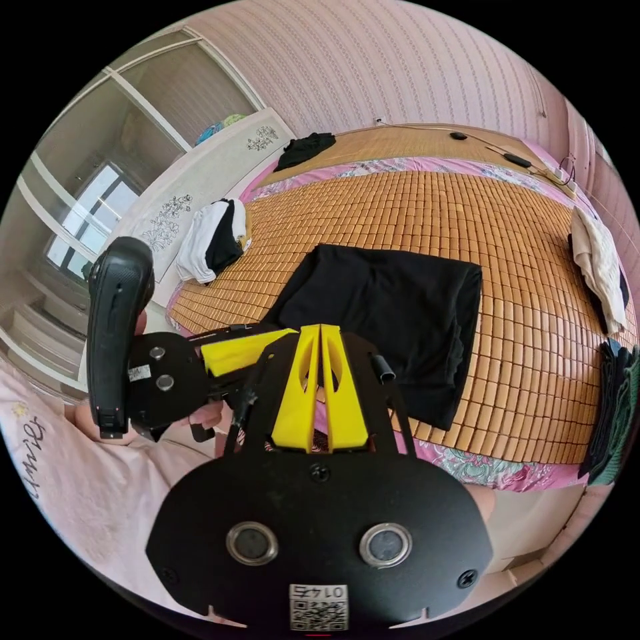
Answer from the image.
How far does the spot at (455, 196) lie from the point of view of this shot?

401 millimetres.

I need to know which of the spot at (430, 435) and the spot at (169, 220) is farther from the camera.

The spot at (169, 220).

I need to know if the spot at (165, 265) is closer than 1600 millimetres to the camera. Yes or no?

Yes.

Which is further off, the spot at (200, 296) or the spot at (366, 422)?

The spot at (200, 296).

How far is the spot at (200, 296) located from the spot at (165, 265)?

486 millimetres.

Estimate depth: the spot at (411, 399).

267 millimetres.

